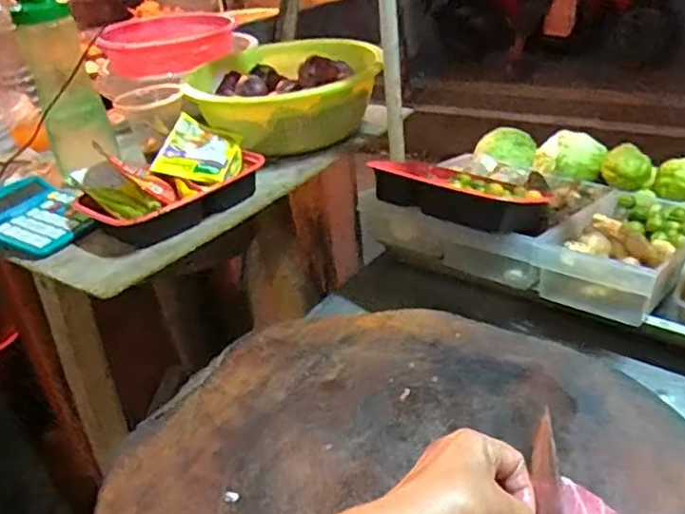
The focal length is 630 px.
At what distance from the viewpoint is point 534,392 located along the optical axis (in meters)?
0.540

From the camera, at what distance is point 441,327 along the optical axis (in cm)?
64.8

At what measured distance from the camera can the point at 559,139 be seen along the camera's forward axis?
3.122 ft

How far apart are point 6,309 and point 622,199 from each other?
1.272 m

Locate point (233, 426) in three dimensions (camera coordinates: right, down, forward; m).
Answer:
(-0.092, 0.143, 0.537)

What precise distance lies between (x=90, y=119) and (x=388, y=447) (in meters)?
0.658

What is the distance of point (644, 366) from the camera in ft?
2.281

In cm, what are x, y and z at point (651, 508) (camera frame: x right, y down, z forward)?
(21.6, 17.7, 44.5)

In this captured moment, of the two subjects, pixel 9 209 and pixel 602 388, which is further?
pixel 9 209

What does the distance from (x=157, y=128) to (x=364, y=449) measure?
1.824 ft

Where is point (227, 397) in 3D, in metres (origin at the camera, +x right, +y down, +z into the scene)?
(-0.102, 0.125, 0.562)

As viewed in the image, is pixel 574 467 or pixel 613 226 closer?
pixel 574 467

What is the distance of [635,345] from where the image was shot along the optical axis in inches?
28.80

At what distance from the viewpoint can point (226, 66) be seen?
1.032m

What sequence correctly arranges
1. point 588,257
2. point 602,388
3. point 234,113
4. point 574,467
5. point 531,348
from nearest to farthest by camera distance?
point 574,467
point 602,388
point 531,348
point 588,257
point 234,113

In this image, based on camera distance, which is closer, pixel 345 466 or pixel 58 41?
pixel 345 466

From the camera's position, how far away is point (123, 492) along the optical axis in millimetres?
489

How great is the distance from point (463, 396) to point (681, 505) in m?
0.177

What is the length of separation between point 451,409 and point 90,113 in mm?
667

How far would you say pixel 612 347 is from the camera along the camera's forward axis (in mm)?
742

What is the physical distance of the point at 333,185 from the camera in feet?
5.640

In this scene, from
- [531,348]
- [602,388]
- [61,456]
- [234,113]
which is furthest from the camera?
[61,456]

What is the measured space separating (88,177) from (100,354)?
0.987 feet
